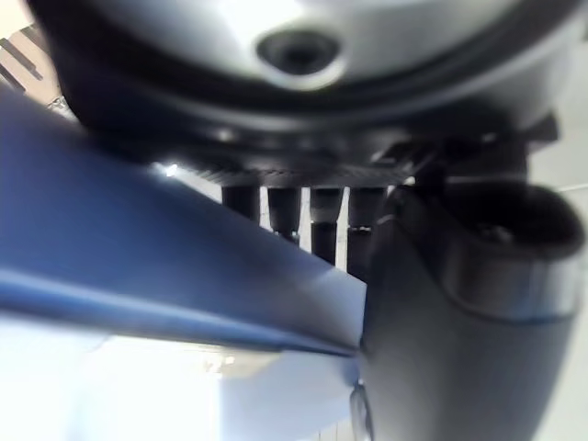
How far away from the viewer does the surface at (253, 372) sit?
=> 6.3 centimeters
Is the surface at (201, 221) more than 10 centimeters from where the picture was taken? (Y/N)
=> N
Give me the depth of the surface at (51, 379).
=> 4.5 centimeters
